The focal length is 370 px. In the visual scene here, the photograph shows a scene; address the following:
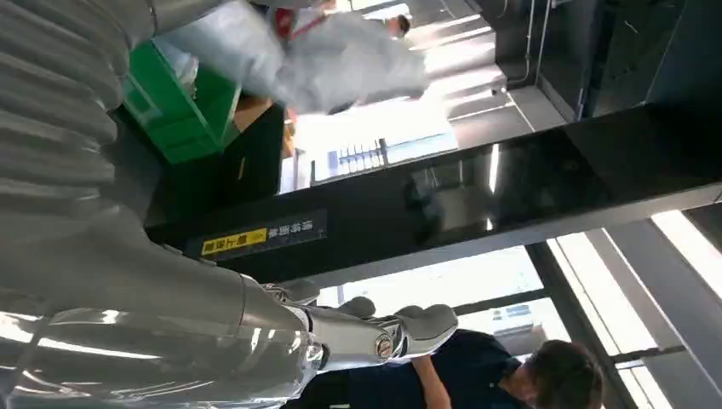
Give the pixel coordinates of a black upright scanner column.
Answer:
(477,200)

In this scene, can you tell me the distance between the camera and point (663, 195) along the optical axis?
1.181 feet

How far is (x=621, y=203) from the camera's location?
0.37 m

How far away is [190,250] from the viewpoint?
1.493 feet
